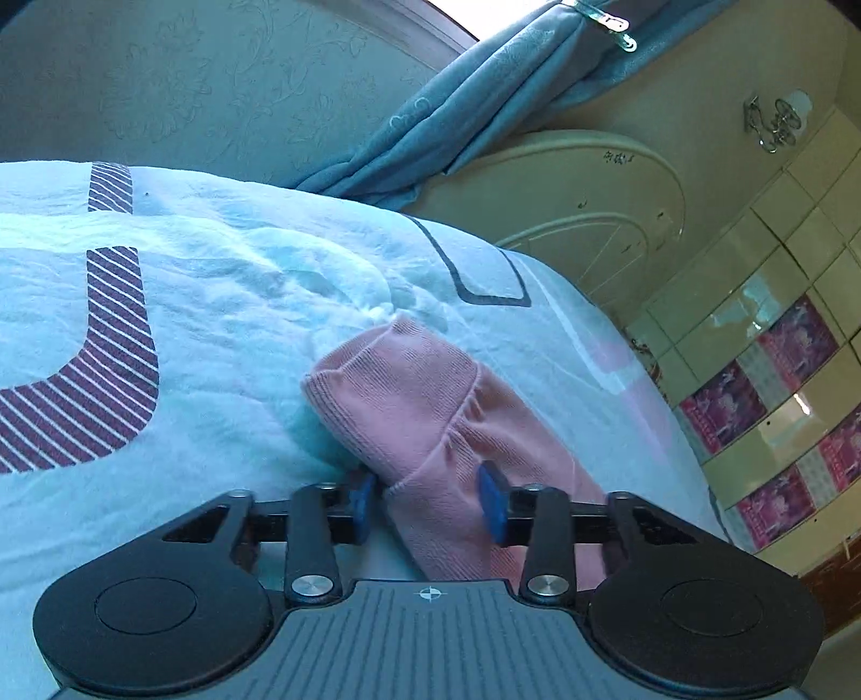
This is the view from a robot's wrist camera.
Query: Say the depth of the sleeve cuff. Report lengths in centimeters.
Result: 14.9 cm
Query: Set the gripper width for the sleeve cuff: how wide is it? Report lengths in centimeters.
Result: 5.0 cm
